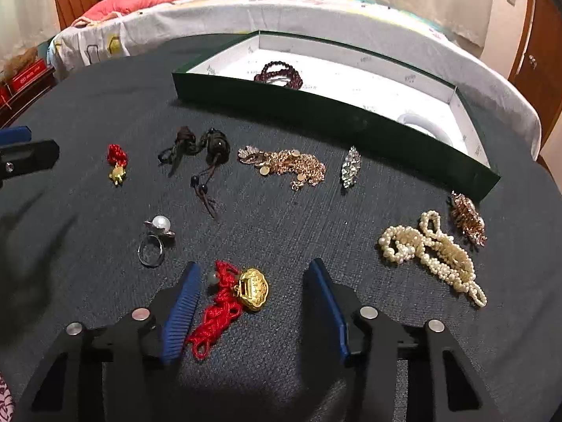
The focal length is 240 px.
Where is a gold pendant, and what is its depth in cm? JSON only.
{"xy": [252, 289], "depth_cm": 11.1}
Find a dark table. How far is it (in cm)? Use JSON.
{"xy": [94, 108], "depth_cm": 25.0}
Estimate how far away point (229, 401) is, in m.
0.085
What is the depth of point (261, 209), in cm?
14.9
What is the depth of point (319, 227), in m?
0.140
